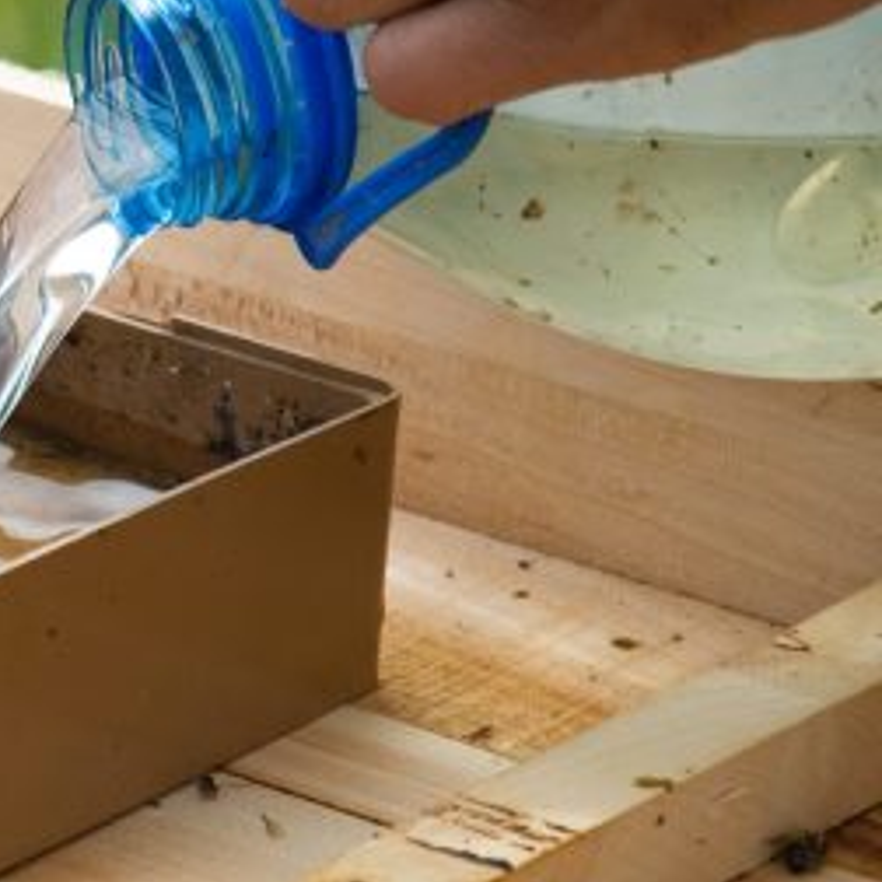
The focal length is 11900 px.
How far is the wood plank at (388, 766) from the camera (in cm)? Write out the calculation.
Edge pixels: (233, 771), (509, 762)
Physical size: about 5.0 cm
Size in the image = sqrt((509 - 233)^2 + (771 - 762)^2) = 276 px
Depth = focal length * physical size / size in the image = 11900 * 5.0 / 276 = 215.6 cm
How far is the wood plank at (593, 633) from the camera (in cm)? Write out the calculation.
Edge pixels: (392, 529), (767, 644)
Physical size: about 7.3 cm
Size in the image = sqrt((767 - 392)^2 + (644 - 529)^2) = 392 px
Depth = focal length * physical size / size in the image = 11900 * 7.3 / 392 = 221.6 cm
